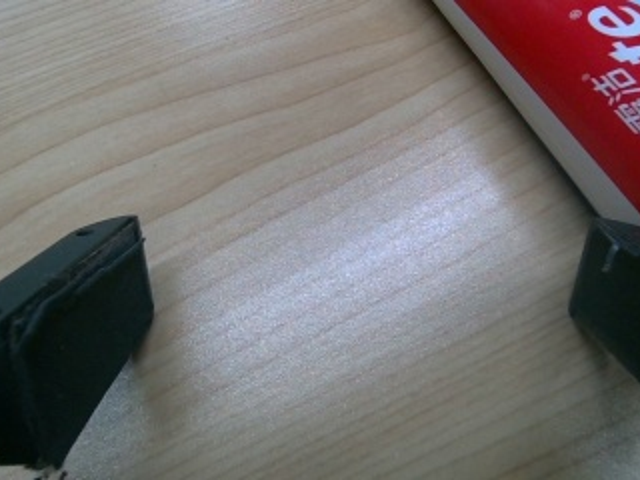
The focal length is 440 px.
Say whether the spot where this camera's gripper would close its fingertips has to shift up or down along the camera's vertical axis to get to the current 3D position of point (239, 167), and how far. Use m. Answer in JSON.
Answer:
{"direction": "up", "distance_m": 0.021}

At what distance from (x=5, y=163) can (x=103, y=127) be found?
2.6cm

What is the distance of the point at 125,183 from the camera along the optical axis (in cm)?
11.1

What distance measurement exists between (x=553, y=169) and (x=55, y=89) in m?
0.14

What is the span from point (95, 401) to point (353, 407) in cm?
4.9

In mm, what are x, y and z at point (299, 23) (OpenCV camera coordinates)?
(-6, -66, 132)

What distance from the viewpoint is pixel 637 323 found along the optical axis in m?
0.07

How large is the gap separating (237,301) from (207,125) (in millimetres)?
50

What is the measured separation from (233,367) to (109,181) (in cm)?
5.8

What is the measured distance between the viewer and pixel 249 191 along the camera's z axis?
11.0 centimetres

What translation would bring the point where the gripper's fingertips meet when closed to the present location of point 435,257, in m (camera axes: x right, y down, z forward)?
(0.014, 0.002, -0.007)

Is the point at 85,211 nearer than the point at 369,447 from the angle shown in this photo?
No

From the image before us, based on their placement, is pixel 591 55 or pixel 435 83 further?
pixel 435 83

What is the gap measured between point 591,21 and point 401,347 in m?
0.08

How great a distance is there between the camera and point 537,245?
4.12 inches

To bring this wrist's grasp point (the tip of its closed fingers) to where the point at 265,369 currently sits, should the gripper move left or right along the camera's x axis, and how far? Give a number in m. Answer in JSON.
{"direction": "left", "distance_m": 0.025}

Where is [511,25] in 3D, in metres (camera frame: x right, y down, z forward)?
(0.046, -0.052, 0.102)

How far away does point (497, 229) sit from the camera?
0.11 m

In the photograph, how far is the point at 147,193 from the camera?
0.11 metres

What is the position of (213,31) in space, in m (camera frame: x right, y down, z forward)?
(-0.032, -0.063, 0.131)

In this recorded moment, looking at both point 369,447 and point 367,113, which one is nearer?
point 369,447

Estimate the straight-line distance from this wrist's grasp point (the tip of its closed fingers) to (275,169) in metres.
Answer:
0.03

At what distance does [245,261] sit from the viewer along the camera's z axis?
0.10 metres

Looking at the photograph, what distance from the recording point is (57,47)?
0.13 metres

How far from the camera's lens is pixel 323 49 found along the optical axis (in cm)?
12.8
